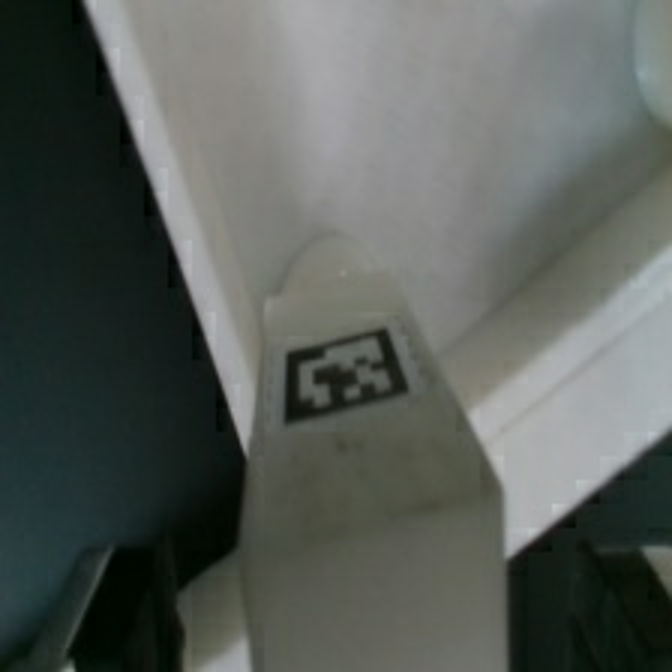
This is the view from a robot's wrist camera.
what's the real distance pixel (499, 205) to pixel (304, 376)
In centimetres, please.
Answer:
Close to 8.5 cm.
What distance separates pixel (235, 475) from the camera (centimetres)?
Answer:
Approximately 15.1 cm.
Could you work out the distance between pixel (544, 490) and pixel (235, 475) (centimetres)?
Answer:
Estimated: 9.1 cm.
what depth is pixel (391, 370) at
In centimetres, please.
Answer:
Pixel (391, 370) sits about 8.0 cm away.
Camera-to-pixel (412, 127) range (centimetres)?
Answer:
13.4 cm.
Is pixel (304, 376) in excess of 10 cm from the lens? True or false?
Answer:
false
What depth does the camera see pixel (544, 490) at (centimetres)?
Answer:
12.7 cm.
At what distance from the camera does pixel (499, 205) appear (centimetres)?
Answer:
It's roughly 14.0 cm from the lens.
